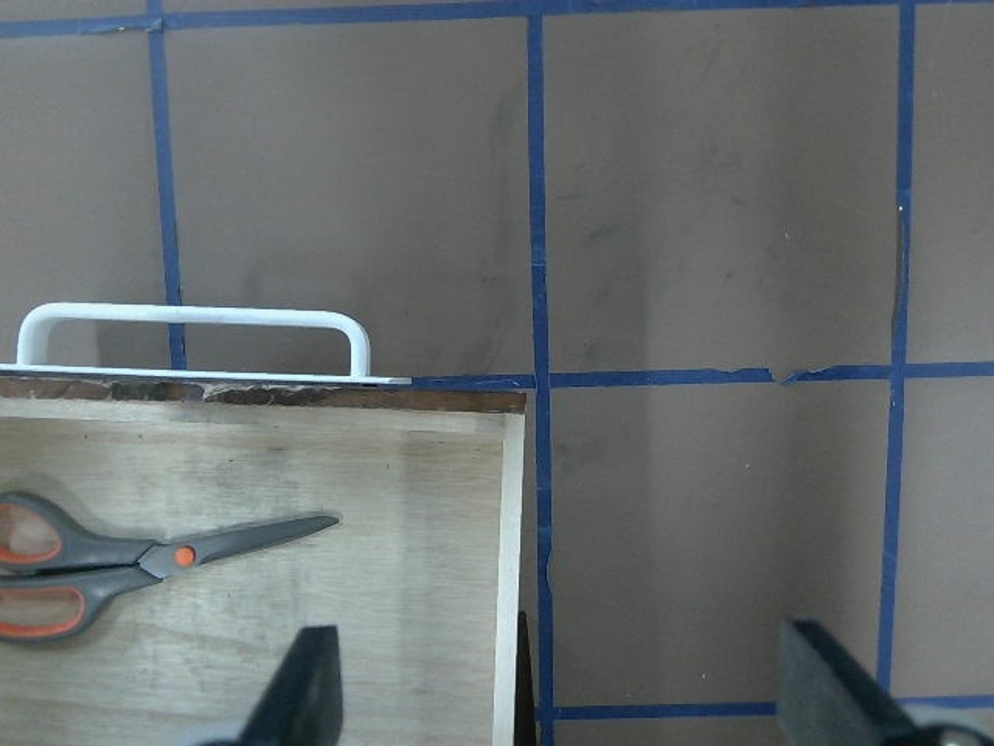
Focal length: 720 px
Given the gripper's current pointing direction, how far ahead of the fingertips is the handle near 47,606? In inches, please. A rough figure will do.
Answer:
8
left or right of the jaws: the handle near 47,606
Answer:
left
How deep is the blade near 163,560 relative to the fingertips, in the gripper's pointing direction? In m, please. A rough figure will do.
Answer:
0.19
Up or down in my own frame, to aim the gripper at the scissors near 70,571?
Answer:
down
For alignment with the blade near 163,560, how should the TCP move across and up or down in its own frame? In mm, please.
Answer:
left by 180; down by 53
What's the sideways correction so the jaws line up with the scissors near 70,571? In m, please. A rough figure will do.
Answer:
left by 0.23
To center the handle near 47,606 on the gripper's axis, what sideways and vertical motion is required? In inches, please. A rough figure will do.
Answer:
left by 10; down by 3
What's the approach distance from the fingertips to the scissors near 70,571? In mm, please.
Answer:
195
